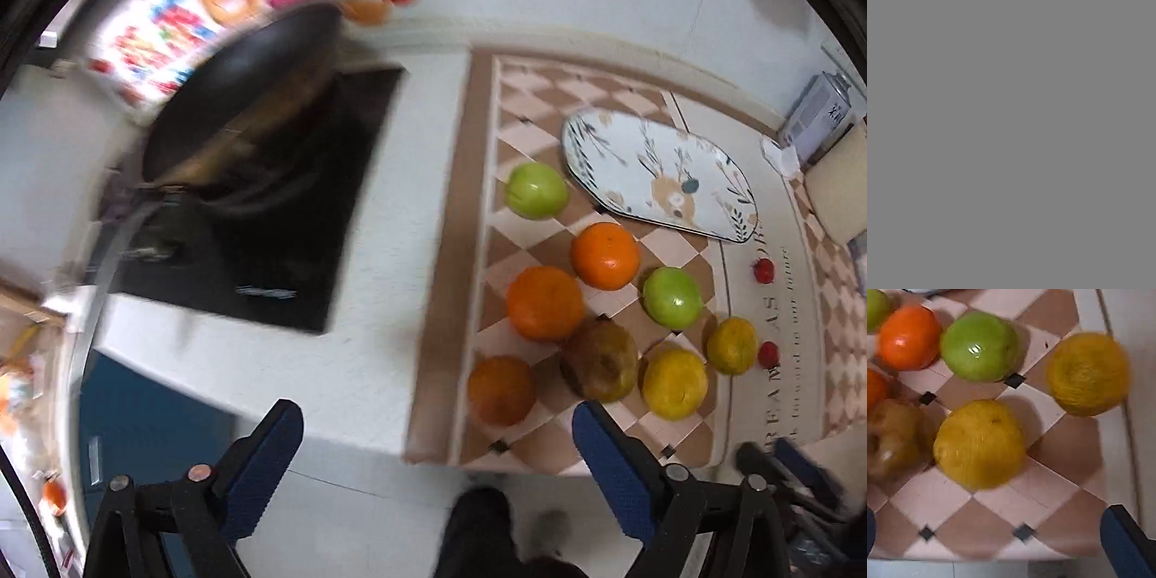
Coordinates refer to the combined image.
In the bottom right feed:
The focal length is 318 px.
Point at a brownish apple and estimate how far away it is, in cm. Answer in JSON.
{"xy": [893, 438], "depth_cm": 22.5}
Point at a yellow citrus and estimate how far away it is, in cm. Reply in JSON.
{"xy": [980, 443], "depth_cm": 19.6}
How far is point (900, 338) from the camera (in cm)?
25.9
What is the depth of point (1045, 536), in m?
0.21
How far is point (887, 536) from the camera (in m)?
0.26
